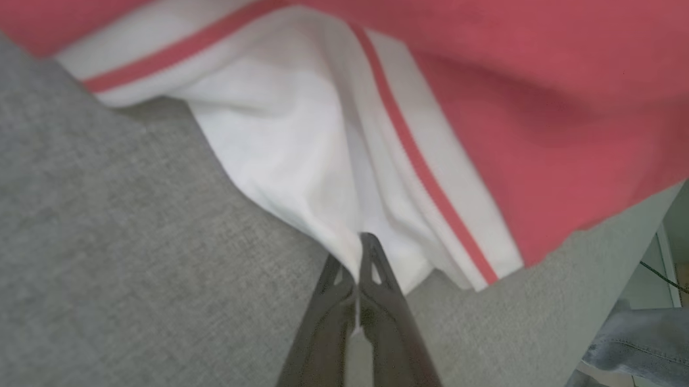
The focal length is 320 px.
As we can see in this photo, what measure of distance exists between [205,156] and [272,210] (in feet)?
0.07

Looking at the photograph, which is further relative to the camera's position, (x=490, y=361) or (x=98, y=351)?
(x=490, y=361)

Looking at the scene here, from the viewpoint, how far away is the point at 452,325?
12.5 cm

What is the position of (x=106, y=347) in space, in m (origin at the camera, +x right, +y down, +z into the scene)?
(-0.056, 0.036, 0.073)

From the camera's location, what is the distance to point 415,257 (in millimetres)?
104

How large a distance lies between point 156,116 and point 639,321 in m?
0.84

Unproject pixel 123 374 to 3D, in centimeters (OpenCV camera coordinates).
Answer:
(-5.3, 4.4, 7.5)

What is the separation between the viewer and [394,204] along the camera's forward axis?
0.323 feet

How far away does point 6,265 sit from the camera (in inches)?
2.61

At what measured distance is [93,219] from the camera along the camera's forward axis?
0.242 ft

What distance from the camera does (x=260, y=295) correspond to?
90 millimetres

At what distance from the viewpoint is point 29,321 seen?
0.07m

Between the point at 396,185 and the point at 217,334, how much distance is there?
0.07 meters

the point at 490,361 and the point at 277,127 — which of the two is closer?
the point at 277,127

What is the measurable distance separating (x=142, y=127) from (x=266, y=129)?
0.03 m

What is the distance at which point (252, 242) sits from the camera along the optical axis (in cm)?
8.9

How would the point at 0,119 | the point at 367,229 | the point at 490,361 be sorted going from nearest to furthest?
1. the point at 0,119
2. the point at 367,229
3. the point at 490,361

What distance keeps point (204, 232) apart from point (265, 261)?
0.71 inches

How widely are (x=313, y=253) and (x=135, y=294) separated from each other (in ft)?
0.15

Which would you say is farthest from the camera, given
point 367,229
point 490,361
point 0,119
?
point 490,361

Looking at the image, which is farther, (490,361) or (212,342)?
(490,361)

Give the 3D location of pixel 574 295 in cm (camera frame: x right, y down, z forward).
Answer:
(13.7, 6.1, 18.0)

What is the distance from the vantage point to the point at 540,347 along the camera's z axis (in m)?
0.16
